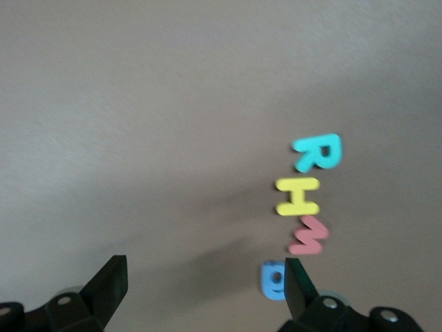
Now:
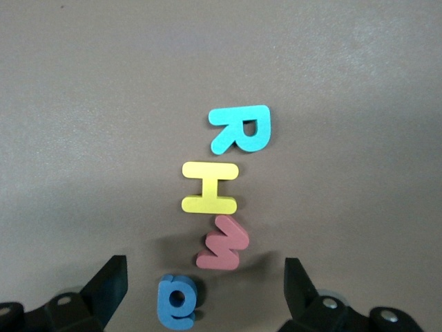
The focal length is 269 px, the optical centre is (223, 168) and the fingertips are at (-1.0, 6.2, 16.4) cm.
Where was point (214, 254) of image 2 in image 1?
[303, 243]
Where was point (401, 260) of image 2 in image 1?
out of view
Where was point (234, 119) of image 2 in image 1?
[313, 145]
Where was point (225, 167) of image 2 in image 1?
[309, 180]
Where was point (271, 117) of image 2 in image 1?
[341, 143]
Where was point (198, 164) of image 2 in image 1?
[289, 180]
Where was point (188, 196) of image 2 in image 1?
[282, 203]
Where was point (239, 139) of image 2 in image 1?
[318, 160]
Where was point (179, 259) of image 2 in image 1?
[276, 248]
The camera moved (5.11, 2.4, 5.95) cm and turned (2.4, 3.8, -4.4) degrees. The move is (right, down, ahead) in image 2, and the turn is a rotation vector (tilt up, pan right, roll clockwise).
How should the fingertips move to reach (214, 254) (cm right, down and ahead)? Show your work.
In image 1: (303, 243)
Lens distortion: small
With the camera's turn undone = (303, 243) rotated by (-2.4, -3.8, 4.4) degrees = (278, 259)
Parallax in x = 278 - 214 = 64 px
Pixels from centre = 278 - 223 = 55 px
Depth = (focal length * move right - pixels from centre * move ahead) / parallax = (269 * 5.11 - 55 * 5.95) / 64 = (1374.59 - 327.25) / 64 = 1047.34 / 64 = 16.4 cm
Right of the camera = (x - centre x) * depth / focal length = (214 - 223) * 16.4 / 269 = -0.5 cm
Down from the camera = (y - centre y) * depth / focal length = (254 - 168) * 16.4 / 269 = 5.2 cm
Offset = (right, down, depth) - fingertips = (-0.5, 5.2, 16.4) - (-1.0, 6.2, 16.4) = (0.5, -1.0, 0.0) cm
Would closing now pinch that exact spot? maybe
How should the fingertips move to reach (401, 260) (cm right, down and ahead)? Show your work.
In image 1: out of view, so can't triangulate
Estimated depth ~ 16.4 cm
Right of the camera = (x - centre x) * depth / focal length = (401 - 223) * 16.4 / 269 = 10.9 cm
Down from the camera = (y - centre y) * depth / focal length = (260 - 168) * 16.4 / 269 = 5.6 cm
Offset = (right, down, depth) - fingertips = (10.9, 5.6, 16.4) - (-1.0, 6.2, 16.4) = (11.9, -0.6, 0.0) cm
Would closing now pinch that exact spot? no
